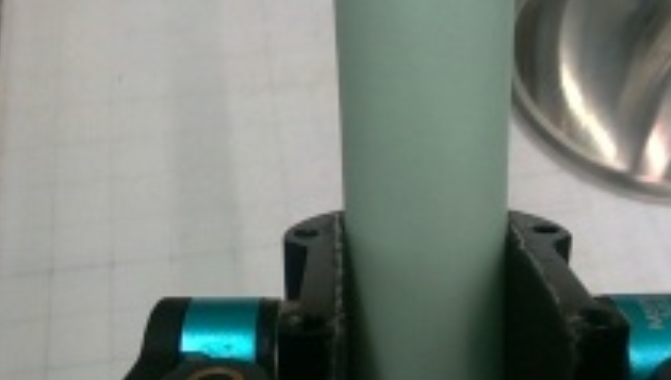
(1) So how far is the point at [174, 199] from the point at [647, 330]? (in inches) Tell me briefly.
Solution: roughly 9.3 in
(2) The point at [225, 164]: less than 6.7 in from camera?
Solution: Nope
(3) Looking at this photo, is the point at [627, 209] or the point at [647, 330] farther from where the picture was taken? Tell me briefly.
Solution: The point at [627, 209] is further.
(4) Range to the point at [263, 180]? (in inches) Tell me briefly.
Solution: Roughly 11.6 in.
(5) camera to the point at [174, 199] distance pls
(in inches) Tell me briefly.
Solution: It's about 11.4 in away.
(6) If I'm looking through this camera, how far away is the point at [544, 27]? (in inches) Tell me briefly.
Solution: 13.2 in.
